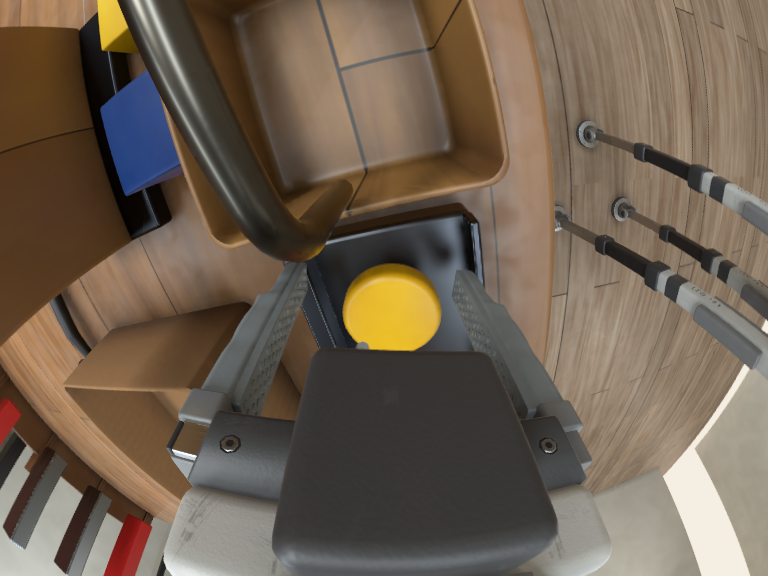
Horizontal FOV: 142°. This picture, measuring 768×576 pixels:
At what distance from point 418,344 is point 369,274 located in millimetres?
50

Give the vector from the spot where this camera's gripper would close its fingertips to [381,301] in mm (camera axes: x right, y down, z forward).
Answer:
(0, 12, -9)

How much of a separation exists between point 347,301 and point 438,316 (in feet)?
0.161

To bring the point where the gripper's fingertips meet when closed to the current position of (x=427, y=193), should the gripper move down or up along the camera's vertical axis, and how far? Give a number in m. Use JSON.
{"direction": "up", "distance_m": 0.028}

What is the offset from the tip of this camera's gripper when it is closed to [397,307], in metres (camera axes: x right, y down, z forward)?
(0.009, 0.015, -0.008)

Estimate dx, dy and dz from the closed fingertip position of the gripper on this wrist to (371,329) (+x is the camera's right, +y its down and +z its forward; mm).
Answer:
(-5, 27, 0)

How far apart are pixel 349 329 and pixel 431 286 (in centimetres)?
5.1

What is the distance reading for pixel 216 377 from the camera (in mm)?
81

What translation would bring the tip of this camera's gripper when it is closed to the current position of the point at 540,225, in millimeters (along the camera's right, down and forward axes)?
(112, -39, 28)

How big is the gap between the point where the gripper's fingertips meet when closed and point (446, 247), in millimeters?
46

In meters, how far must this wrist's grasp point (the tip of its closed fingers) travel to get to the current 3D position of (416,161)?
0.074

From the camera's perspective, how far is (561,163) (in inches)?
34.11

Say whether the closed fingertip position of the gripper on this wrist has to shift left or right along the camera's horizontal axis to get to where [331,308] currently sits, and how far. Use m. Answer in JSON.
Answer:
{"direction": "left", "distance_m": 0.033}

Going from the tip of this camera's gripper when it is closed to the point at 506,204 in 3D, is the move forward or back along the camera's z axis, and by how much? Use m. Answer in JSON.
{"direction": "forward", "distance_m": 0.023}

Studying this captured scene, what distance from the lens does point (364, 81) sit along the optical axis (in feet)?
0.504

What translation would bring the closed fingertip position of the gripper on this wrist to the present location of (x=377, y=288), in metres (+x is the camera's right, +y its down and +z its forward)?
(-0.002, 0.005, -0.013)

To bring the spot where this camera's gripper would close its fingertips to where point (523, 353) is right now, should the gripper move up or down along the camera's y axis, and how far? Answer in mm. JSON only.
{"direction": "down", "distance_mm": 28}

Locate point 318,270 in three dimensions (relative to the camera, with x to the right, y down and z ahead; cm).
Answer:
(-4.1, -1.1, 18.9)

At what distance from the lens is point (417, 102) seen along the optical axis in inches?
6.27

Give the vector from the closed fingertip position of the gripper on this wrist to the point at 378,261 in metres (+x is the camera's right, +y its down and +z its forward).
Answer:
(-0.002, -0.011, 0.019)
